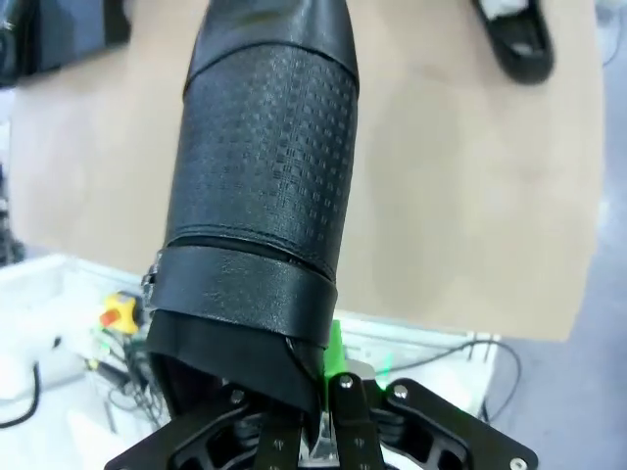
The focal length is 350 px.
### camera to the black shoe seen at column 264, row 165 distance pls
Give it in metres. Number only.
0.108

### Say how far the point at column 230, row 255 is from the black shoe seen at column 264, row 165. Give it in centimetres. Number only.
2.9

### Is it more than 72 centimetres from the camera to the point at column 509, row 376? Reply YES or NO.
YES

